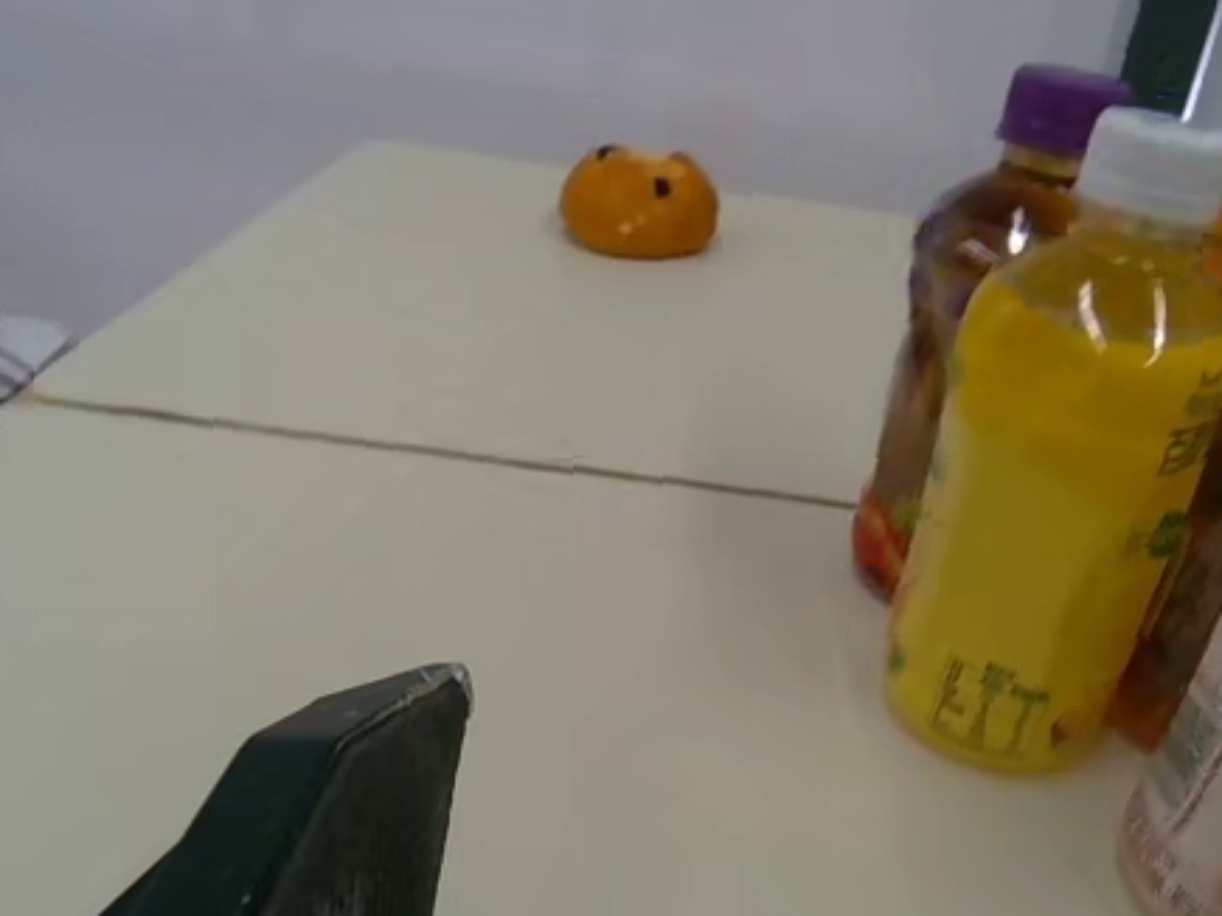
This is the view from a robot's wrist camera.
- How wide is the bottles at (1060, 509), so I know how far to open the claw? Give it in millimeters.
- Best guess: 58 millimeters.
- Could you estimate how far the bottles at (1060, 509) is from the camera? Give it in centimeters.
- The camera is 24.5 centimeters from the bottles at (1060, 509).
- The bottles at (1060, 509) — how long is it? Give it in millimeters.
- That's around 156 millimeters.
